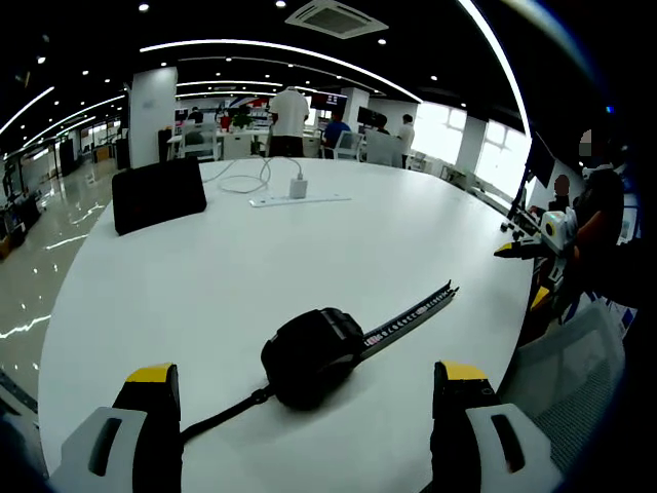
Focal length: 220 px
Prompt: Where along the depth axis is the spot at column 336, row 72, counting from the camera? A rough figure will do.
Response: 4.0 metres

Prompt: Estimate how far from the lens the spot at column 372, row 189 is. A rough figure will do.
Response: 0.8 metres

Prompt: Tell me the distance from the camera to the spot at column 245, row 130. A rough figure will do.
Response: 2.9 metres

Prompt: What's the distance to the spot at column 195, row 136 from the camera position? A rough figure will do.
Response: 2.3 metres

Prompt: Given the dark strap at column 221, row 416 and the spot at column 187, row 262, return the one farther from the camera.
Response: the spot at column 187, row 262

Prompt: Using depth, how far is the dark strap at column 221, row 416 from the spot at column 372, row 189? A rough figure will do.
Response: 0.8 metres

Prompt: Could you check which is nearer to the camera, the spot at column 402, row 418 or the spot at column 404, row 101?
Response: the spot at column 402, row 418

